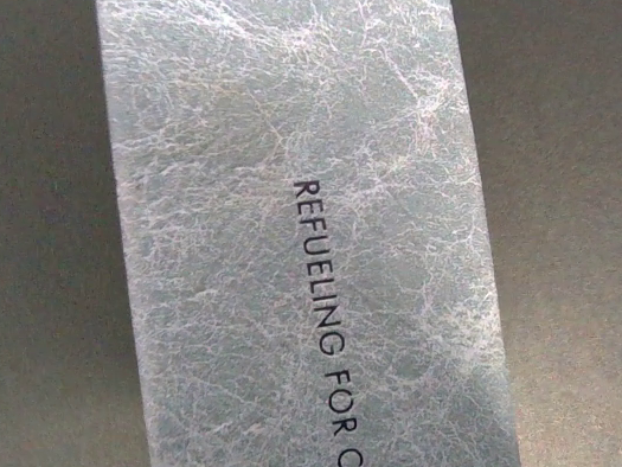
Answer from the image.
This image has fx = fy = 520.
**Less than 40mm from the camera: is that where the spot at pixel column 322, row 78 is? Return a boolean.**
False

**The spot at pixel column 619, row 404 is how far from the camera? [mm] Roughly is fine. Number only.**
135

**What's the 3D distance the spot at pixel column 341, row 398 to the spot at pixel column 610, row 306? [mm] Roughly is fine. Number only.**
91

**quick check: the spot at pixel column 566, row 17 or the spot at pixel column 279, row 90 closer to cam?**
spot at pixel column 279, row 90

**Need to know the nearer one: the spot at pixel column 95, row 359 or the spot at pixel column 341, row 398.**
spot at pixel column 341, row 398

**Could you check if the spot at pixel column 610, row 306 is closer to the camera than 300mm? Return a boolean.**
True

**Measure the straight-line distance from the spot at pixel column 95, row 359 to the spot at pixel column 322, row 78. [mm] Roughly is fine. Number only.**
92

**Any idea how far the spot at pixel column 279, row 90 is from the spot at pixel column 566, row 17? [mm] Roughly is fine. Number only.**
88

